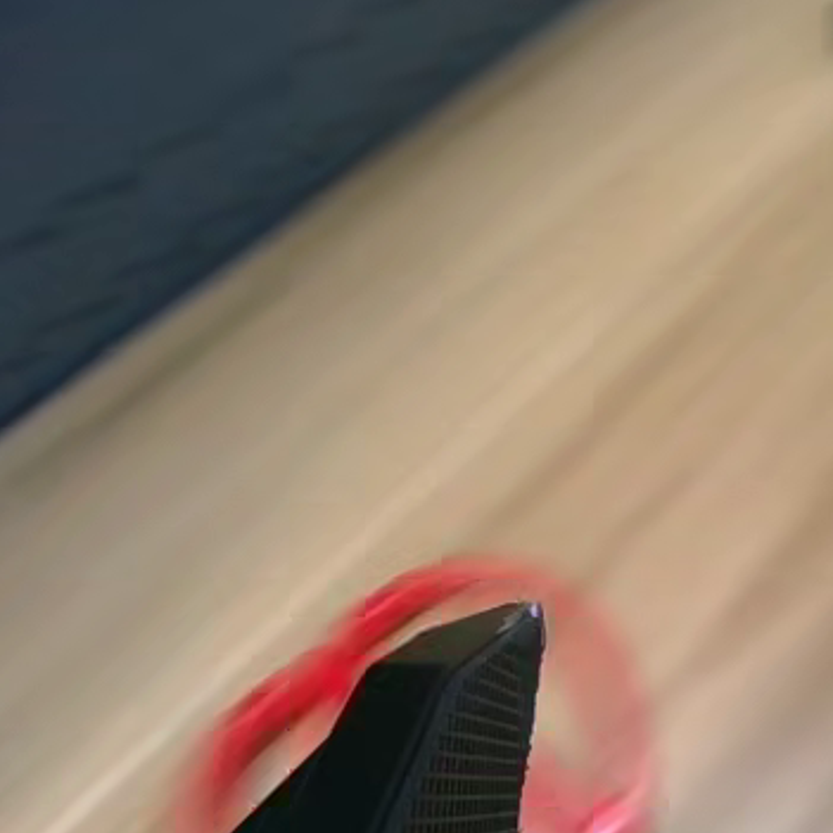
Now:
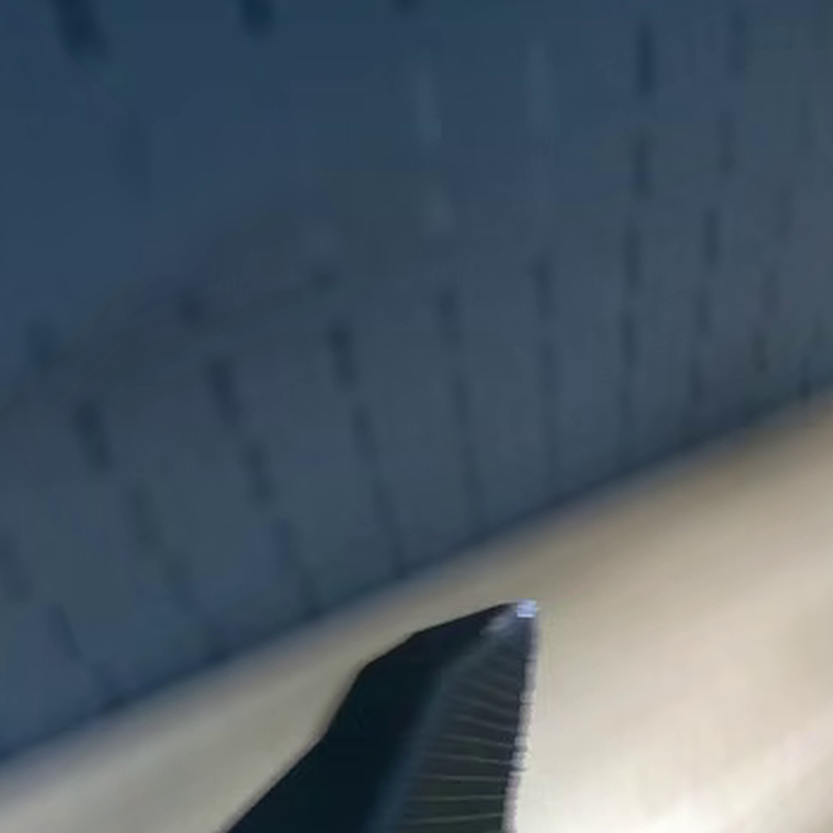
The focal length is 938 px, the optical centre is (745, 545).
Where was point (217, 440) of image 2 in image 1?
out of view
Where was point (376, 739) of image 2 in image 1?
on the gripper
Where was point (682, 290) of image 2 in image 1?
out of view
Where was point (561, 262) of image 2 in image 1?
out of view
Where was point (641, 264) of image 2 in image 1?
out of view
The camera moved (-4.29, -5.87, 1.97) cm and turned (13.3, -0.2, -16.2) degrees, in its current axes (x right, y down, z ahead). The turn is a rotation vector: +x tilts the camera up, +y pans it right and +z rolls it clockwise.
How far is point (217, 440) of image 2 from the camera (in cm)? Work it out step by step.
Match in image 1: out of view, so can't triangulate
Depth by eye ≈ 19.3 cm
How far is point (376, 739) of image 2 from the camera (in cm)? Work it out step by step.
Match in image 1: it moves with the camera, so can't triangulate
Depth by eye ≈ 7.1 cm
